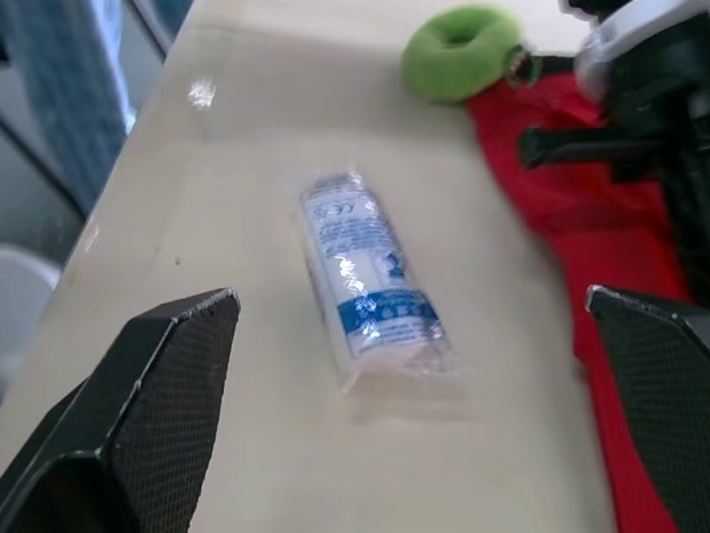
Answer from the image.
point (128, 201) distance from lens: 8.3 in
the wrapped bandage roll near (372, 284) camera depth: 7.4 in
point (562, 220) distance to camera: 8.7 in
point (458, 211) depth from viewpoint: 8.9 in
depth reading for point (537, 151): 8.1 in
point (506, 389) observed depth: 6.9 in
